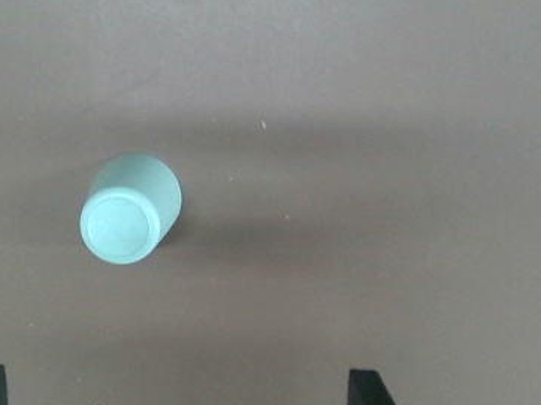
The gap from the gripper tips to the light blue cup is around 23.8 cm.
